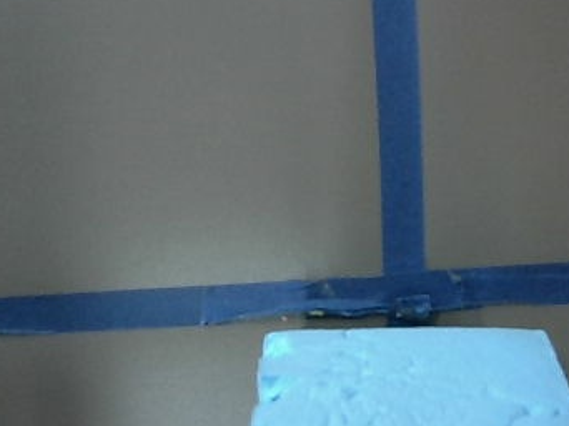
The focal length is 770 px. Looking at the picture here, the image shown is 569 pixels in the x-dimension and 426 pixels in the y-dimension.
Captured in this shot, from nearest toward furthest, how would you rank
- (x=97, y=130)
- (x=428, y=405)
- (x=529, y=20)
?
(x=428, y=405) → (x=529, y=20) → (x=97, y=130)

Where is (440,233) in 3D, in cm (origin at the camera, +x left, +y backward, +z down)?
(-3.7, -18.1, 0.5)

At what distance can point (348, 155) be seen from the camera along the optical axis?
183mm

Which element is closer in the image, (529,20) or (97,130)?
(529,20)

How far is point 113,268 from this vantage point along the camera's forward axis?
0.196 meters

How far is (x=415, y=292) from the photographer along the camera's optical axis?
18.2cm

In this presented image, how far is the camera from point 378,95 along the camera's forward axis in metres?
0.181

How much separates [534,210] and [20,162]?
12.5 cm

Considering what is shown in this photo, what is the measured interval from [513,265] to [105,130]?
0.103 meters

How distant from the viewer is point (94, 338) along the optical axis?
0.198 meters

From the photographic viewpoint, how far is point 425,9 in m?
0.177

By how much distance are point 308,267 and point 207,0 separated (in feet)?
0.220

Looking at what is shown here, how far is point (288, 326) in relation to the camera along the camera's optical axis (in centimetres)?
18.9

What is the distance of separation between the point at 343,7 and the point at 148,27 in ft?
0.152

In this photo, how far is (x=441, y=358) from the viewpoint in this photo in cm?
15.2

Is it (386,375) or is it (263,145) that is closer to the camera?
(386,375)

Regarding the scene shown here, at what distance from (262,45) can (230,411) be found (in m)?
0.090

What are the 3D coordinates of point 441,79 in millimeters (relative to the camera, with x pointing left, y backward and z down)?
(-36, -178, -31)

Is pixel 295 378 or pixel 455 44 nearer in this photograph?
pixel 295 378

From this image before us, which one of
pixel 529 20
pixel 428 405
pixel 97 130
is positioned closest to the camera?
pixel 428 405

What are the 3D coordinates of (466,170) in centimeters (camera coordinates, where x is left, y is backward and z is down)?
(-4.2, -17.8, -1.0)

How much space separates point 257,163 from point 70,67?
51 mm

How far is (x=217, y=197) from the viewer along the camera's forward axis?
0.190 metres
